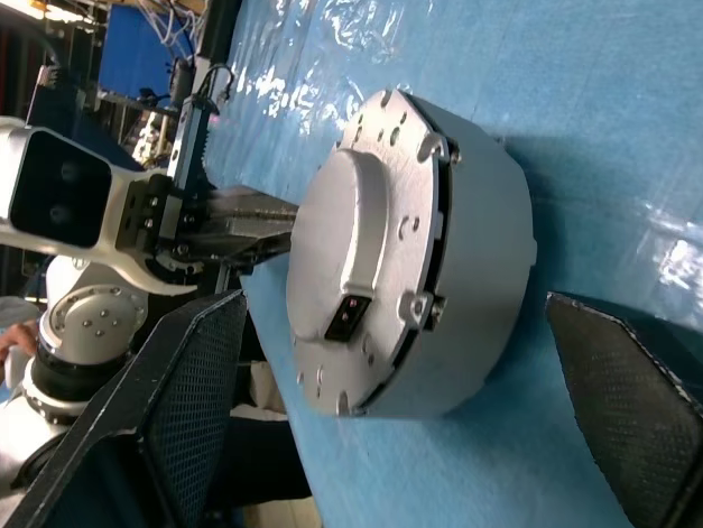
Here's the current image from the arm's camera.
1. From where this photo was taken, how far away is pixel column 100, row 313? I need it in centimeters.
Pixel column 100, row 313 sits about 26.8 cm away.
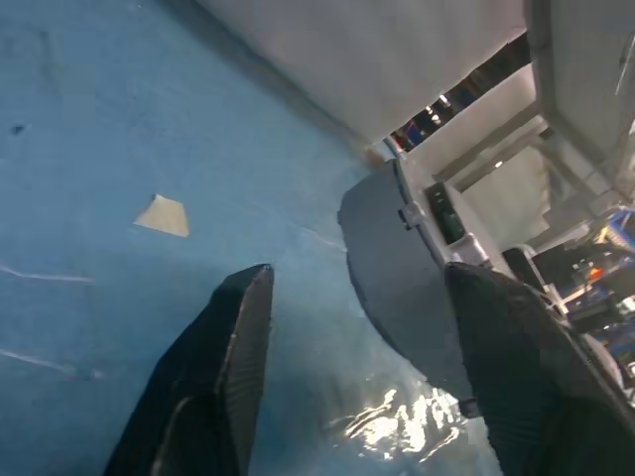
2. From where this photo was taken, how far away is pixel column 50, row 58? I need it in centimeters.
Pixel column 50, row 58 sits about 20.2 cm away.
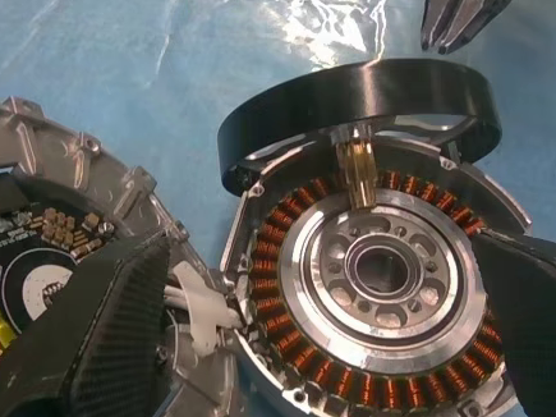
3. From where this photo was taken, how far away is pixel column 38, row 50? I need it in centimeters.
Pixel column 38, row 50 sits about 24.8 cm away.
